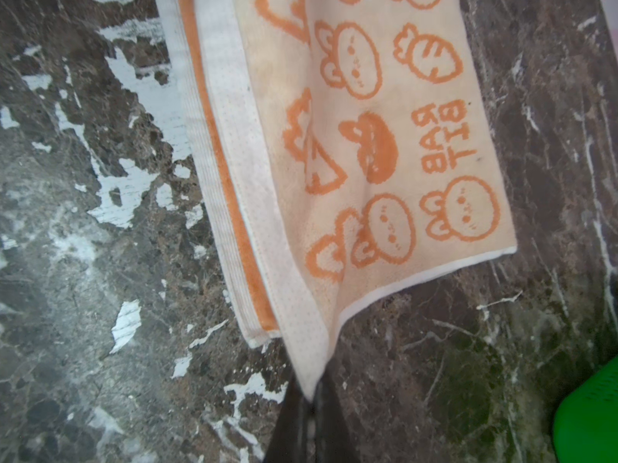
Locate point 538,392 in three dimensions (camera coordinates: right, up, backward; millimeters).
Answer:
(206, -135, -234)

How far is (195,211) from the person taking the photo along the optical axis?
0.16 m

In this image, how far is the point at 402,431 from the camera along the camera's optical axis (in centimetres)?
19.2

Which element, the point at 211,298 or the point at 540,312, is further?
the point at 540,312

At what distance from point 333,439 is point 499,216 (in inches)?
9.10

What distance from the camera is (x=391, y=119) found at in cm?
19.7

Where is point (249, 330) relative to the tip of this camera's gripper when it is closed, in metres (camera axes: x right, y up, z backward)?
(-0.036, -0.008, -0.068)

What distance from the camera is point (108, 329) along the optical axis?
14.3cm

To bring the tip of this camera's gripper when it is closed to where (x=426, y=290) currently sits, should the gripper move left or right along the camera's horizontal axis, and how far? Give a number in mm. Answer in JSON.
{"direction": "right", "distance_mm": 94}

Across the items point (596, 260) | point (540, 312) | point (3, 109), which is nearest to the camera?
point (3, 109)

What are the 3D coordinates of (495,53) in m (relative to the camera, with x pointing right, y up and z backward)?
(0.176, 0.158, -0.247)

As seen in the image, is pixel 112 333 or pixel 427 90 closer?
pixel 112 333

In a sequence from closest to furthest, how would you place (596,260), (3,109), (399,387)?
(3,109), (399,387), (596,260)

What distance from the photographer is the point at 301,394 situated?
7.8cm

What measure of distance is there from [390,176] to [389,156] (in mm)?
14

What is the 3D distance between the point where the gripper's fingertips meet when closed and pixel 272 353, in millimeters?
80

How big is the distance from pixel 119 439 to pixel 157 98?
18.3 cm

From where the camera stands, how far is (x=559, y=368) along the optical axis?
0.24 m

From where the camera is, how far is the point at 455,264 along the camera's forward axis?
0.21 metres

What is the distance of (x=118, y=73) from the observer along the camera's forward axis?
0.499 ft

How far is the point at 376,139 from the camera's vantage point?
190mm

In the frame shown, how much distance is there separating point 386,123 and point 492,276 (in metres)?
0.15

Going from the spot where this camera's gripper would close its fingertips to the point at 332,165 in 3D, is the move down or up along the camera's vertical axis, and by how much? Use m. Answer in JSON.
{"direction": "up", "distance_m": 0.089}

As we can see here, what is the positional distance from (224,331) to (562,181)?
34.1 cm

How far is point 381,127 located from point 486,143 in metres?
0.10

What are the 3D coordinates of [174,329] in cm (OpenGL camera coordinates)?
(-7.9, -5.4, -15.3)

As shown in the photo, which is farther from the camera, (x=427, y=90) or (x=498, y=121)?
(x=498, y=121)
